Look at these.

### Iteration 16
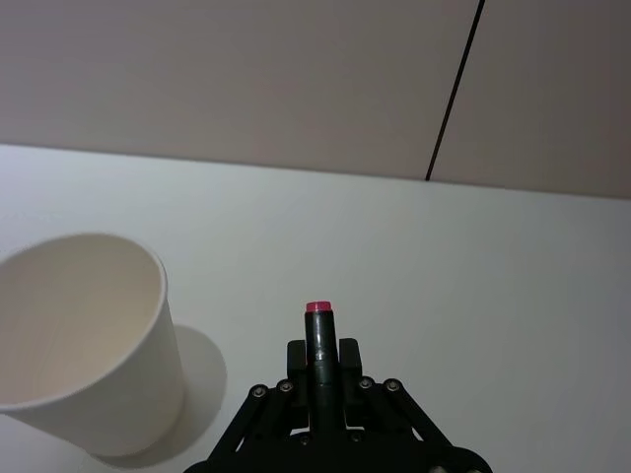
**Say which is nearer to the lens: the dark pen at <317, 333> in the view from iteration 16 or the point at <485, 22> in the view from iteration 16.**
dark pen at <317, 333> in the view from iteration 16


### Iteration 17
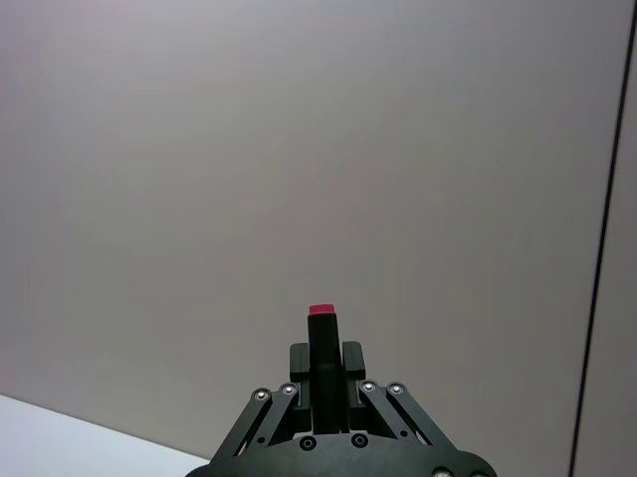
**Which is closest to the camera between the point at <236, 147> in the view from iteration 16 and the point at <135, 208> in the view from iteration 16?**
point at <135, 208> in the view from iteration 16

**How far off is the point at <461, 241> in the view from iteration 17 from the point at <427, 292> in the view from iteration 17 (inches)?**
2.5


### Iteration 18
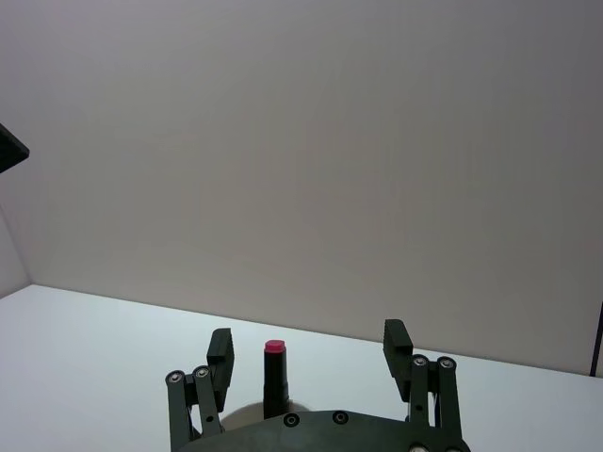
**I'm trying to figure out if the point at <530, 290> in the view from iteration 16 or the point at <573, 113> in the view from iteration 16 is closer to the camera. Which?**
point at <530, 290> in the view from iteration 16

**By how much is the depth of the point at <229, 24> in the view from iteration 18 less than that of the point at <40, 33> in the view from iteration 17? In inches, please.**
2.8

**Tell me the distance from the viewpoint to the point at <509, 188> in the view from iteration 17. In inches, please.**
14.4

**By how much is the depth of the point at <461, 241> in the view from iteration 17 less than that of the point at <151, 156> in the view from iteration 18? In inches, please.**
5.8

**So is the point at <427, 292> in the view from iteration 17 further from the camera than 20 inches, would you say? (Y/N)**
N.

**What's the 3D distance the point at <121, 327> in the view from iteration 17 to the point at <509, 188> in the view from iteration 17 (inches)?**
21.0

